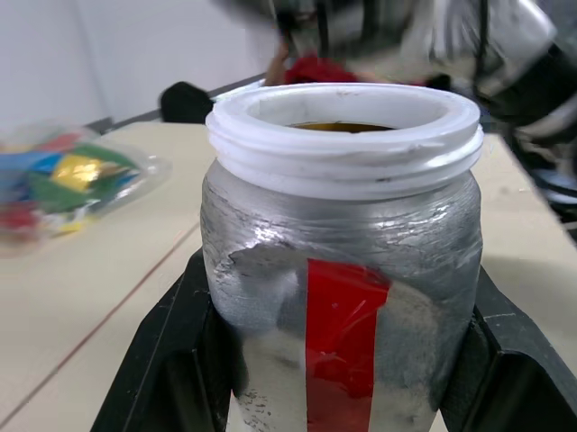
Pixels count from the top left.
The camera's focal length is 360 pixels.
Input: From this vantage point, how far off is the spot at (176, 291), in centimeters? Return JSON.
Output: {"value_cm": 6.8}
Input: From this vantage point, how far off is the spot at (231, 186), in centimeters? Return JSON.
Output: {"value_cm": 5.7}
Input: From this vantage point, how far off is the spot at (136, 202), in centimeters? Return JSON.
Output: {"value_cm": 43.3}
